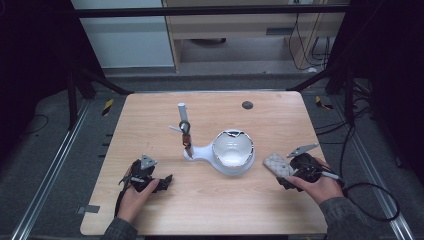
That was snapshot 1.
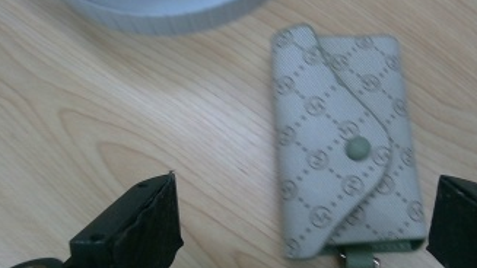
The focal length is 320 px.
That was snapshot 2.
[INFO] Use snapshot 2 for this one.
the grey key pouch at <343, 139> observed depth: 135 millimetres
